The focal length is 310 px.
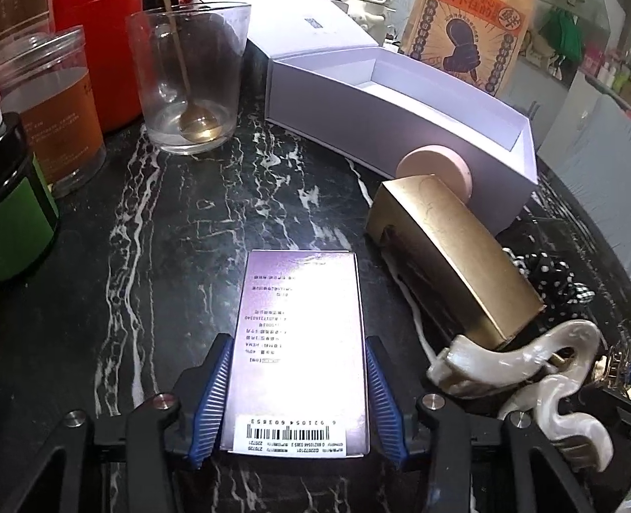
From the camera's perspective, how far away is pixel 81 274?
0.131 metres

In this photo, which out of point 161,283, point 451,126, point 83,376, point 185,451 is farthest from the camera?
point 451,126

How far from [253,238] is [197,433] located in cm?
11.5

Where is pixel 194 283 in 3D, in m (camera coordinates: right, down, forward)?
(-0.059, 0.013, 0.143)

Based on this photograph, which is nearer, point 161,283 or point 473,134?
point 161,283

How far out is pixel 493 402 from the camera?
0.126 metres

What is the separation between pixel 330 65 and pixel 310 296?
0.271 meters

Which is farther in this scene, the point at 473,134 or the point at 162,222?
the point at 473,134

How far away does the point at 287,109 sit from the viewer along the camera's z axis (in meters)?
0.239

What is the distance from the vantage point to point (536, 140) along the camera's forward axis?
1.672 meters

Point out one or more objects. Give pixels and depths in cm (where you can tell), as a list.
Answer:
- gold spoon [191, 117]: 18.2 cm
- black marbled counter [175, 243]: 15.5 cm
- red canister [100, 46]: 15.3 cm
- drinking glass [191, 77]
- flat purple box [303, 349]: 11.0 cm

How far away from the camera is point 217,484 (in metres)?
0.088

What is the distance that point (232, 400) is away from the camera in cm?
9.6

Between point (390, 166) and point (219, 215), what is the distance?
130 mm

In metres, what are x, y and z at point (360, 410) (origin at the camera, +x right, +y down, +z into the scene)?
(0.016, 0.052, 0.095)

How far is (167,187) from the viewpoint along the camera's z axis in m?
0.183

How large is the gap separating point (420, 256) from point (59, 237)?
0.677 ft

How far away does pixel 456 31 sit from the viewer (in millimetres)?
297
